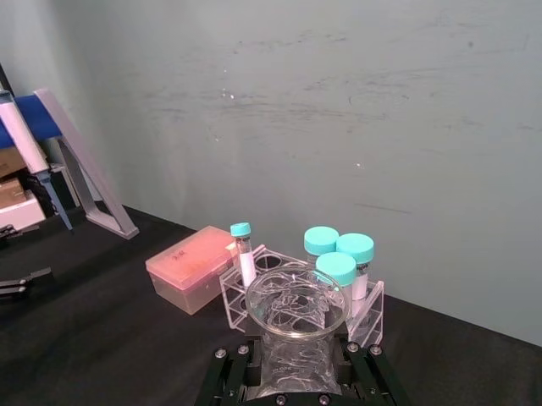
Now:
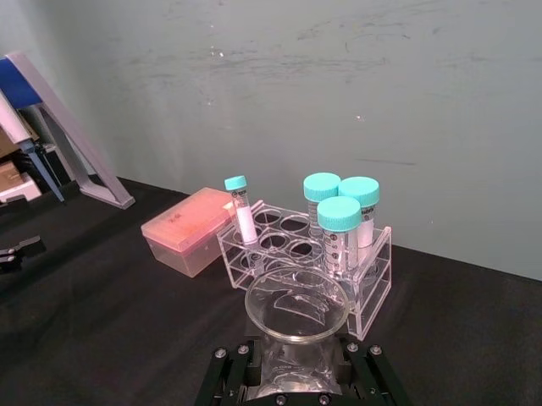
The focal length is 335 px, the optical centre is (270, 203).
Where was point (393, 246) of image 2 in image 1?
[386, 298]
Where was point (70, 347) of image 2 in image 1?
[68, 379]
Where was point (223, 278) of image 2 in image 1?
[222, 318]
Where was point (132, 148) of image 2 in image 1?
[138, 175]
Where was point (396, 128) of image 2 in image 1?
[394, 178]
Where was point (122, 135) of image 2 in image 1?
[129, 162]
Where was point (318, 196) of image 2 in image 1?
[317, 250]
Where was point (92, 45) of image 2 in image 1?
[110, 77]
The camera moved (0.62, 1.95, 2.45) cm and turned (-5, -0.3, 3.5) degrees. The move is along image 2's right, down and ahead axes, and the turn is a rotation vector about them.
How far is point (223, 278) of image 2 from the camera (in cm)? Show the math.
Same point in image 1: (222, 318)
Lens distortion: small
Corrected for the turn = (222, 318) rotated by (5, 0.3, -3.5) degrees = (231, 289)
Parallax in y = 289 - 278 = 11 px
Pixels from centre = 289 - 203 = 86 px
Depth = (focal length · move down - pixels from centre · move ahead) / parallax = (335 · 1.95 - 86 · 2.45) / 11 = (653.25 - 210.7) / 11 = 442.55 / 11 = 40.2 cm
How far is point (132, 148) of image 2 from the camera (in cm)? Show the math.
Same point in image 1: (138, 175)
Lens distortion: small
Corrected for the turn = (138, 175) rotated by (5, 0.3, -3.5) degrees = (136, 154)
Parallax in y = 154 - 148 = 6 px, too small to triangulate
Depth by eye ≈ 124.1 cm
